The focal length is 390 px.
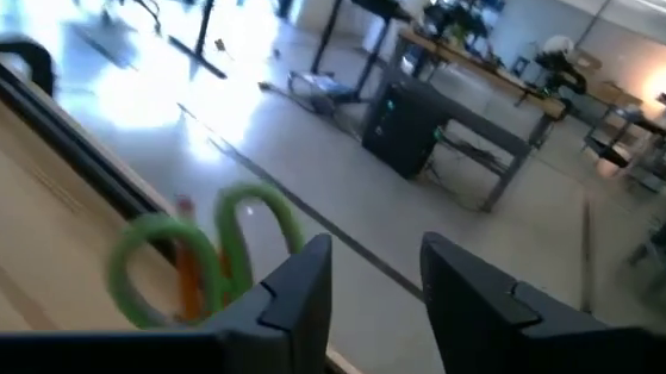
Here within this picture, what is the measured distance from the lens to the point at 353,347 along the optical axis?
1376 millimetres

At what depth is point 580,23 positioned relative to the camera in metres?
3.524

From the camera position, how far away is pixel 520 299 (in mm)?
67

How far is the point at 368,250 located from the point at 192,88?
1631mm

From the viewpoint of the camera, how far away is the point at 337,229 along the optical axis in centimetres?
190.9

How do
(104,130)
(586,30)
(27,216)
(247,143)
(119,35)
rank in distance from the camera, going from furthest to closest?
1. (586,30)
2. (119,35)
3. (247,143)
4. (104,130)
5. (27,216)

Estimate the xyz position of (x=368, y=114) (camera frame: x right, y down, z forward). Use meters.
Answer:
(0.269, -0.535, 2.879)

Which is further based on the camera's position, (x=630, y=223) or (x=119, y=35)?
(x=630, y=223)

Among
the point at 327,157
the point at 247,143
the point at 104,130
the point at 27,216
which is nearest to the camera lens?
the point at 27,216

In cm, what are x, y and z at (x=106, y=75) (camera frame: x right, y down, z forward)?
(-133.3, -65.7, 231.5)

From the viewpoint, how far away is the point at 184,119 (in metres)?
2.236

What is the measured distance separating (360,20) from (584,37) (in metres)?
2.367

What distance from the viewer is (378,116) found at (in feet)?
9.228

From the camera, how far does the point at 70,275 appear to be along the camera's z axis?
0.283m

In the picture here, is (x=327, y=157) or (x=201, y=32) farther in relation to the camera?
(x=201, y=32)

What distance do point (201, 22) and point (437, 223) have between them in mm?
2345

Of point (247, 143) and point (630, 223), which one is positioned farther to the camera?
point (630, 223)

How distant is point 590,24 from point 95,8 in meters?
4.302

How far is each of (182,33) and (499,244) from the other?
2974mm

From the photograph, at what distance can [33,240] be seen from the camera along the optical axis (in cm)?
29.5

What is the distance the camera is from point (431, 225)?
2.286m

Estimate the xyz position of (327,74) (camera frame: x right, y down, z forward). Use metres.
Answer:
(-0.052, -1.063, 3.662)

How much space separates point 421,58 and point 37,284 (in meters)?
3.267
